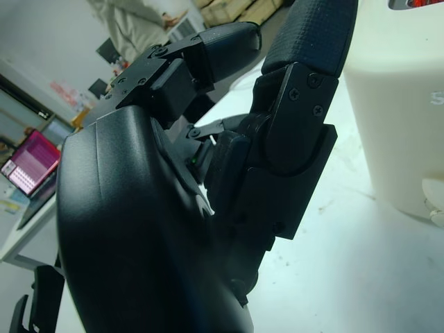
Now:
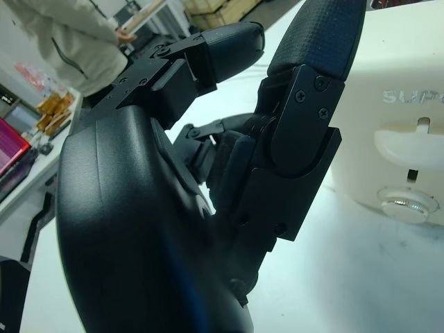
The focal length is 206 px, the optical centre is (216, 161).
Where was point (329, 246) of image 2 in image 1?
[369, 259]
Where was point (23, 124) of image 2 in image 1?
[58, 137]
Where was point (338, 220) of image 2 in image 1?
[378, 231]
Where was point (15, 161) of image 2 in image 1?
[52, 172]
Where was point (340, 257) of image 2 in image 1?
[383, 271]
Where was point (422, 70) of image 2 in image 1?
out of view
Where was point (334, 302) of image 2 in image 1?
[377, 319]
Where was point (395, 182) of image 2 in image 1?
out of view
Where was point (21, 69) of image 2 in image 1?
[56, 86]
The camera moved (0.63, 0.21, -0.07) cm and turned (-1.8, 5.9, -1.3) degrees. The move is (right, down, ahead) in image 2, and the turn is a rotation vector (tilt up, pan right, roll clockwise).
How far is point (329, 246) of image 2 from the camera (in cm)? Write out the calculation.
Match in image 1: (369, 259)
Lens distortion: small
Without the rotation = (369, 259) rotated by (1.8, -5.9, 1.3) degrees = (335, 248)
Shift in x = 335 − 329 = 6 px, too small to triangulate
Depth ≈ 20.4 cm
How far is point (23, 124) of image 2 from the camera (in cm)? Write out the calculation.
Match in image 1: (58, 137)
Lens distortion: small
Without the rotation = (58, 137) rotated by (1.8, -5.9, 1.3) degrees = (21, 124)
Shift in x = 21 − 23 = -2 px, too small to triangulate
Depth ≈ 273.0 cm
